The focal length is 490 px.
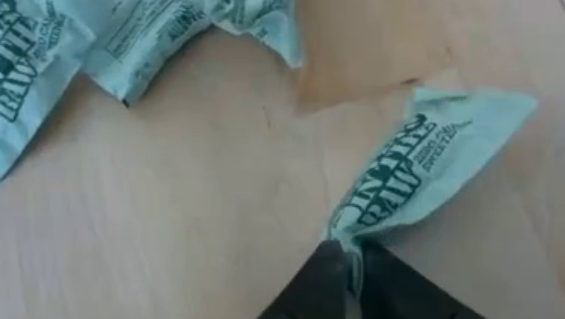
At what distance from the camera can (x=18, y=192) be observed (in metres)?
0.123

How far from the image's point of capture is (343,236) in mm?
105

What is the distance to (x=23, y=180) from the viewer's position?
0.407 ft

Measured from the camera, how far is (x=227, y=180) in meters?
0.120

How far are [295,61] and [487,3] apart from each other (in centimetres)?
5.6

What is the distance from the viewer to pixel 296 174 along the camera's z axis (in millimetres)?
119

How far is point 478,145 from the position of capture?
0.105 meters

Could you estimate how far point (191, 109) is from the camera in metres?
0.127

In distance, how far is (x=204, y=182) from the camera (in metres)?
0.120

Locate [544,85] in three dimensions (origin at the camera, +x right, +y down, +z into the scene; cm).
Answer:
(6.7, -1.9, 12.1)

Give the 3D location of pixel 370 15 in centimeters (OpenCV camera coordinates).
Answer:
(2.4, -3.8, 13.2)

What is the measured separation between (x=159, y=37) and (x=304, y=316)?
0.084 m

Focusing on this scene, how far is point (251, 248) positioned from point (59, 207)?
0.158ft

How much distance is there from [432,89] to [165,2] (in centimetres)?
7.1

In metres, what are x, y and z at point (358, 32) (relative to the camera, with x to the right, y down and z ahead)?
(0.020, -0.033, 0.130)

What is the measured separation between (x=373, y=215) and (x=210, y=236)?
1.52 inches

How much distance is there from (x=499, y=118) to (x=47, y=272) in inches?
4.30

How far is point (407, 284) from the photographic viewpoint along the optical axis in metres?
0.081
